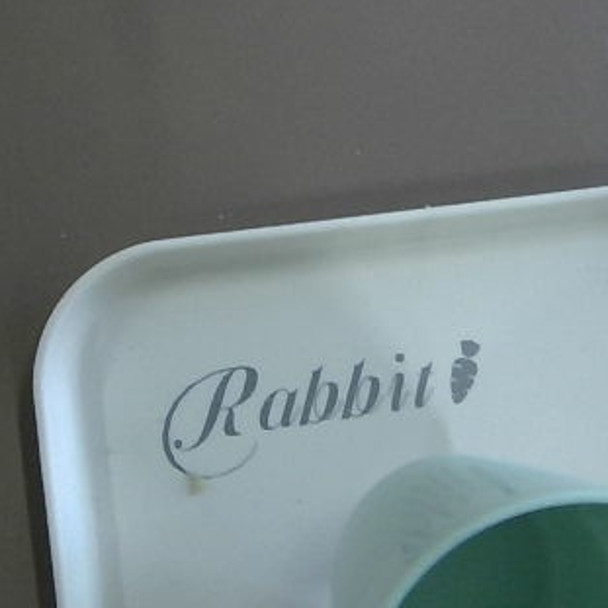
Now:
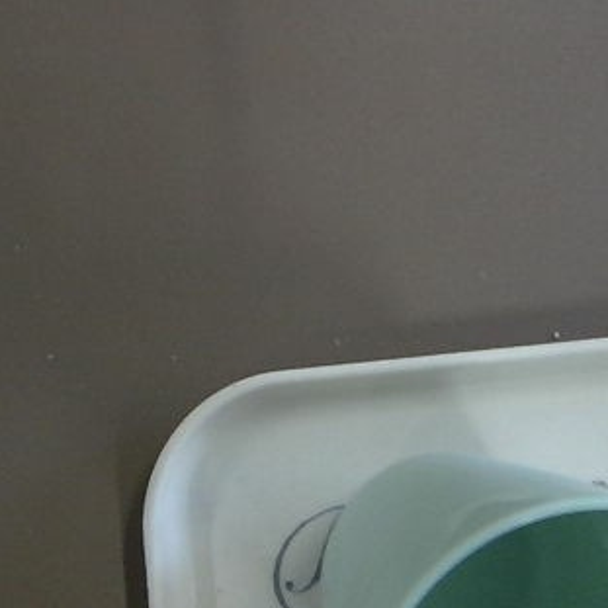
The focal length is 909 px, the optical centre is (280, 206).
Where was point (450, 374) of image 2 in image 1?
[327, 241]
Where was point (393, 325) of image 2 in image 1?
[274, 198]
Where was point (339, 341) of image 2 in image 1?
[222, 214]
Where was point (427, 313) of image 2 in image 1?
[305, 187]
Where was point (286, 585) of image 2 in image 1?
[175, 444]
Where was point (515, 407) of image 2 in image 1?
[390, 272]
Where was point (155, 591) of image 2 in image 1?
[48, 449]
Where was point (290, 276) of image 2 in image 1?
[173, 154]
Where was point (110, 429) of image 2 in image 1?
[2, 302]
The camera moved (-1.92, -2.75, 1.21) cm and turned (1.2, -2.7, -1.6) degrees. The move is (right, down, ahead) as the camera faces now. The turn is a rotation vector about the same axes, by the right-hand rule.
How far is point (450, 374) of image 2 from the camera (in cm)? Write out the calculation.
Match in image 1: (327, 241)
Lens distortion: small
Corrected for the turn = (327, 241) rotated by (-1.2, 2.7, 1.6) degrees = (369, 262)
Parallax in y = 262 - 374 = -112 px
Pixels from centre = 262 - 206 = 56 px
Depth = (focal length * move down - pixels from centre * move ahead) / parallax = (909 * (-2.75) - 56 * 1.21) / (-112) = (-2499.75 - 67.76) / (-112) = -2567.51 / (-112) = 22.9 cm
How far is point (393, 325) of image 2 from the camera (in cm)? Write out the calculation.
Match in image 1: (274, 198)
Lens distortion: small
Corrected for the turn = (274, 198) rotated by (-1.2, 2.7, 1.6) degrees = (317, 217)
Parallax in y = 217 - 325 = -108 px
Pixels from centre = 217 - 206 = 11 px
Depth = (focal length * move down - pixels from centre * move ahead) / parallax = (909 * (-2.75) - 11 * 1.21) / (-108) = (-2499.75 - 13.31) / (-108) = -2513.06 / (-108) = 23.3 cm
